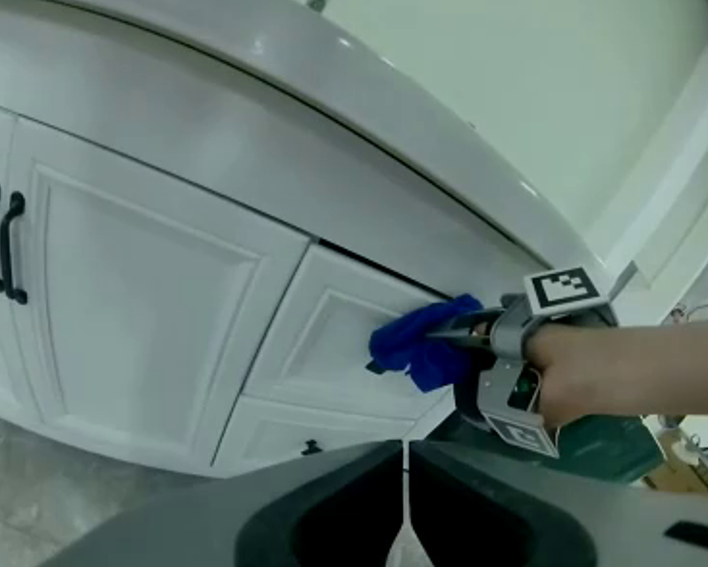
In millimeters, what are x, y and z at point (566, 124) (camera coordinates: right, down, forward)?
(681, -549, 756)

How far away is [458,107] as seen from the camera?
0.72 m

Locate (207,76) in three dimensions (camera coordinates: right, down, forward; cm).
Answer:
(-10.6, -14.6, 17.7)

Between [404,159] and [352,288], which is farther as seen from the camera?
[352,288]

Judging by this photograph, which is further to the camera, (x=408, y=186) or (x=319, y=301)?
(x=319, y=301)

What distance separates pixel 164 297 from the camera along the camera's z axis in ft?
0.87

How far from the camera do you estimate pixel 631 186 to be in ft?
2.82

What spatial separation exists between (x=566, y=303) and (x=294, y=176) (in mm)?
241

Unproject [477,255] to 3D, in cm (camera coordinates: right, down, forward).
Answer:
(12.9, -3.1, 28.9)

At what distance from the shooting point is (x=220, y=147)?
0.21 m

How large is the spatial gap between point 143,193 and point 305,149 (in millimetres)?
136

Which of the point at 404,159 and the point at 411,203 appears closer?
the point at 404,159

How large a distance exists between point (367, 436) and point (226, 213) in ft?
1.32

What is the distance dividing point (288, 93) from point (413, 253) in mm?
174

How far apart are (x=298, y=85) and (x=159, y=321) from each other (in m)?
0.25

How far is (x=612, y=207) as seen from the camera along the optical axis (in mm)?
916

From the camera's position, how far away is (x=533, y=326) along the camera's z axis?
0.670 ft

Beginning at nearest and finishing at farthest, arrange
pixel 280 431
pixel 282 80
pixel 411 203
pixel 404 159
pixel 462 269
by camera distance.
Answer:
pixel 282 80, pixel 404 159, pixel 411 203, pixel 462 269, pixel 280 431

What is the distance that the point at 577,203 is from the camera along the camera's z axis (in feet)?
3.00

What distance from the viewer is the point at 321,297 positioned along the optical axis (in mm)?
290

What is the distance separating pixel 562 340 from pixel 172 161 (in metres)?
0.33

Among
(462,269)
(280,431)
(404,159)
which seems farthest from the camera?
(280,431)

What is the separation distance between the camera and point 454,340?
0.921 ft
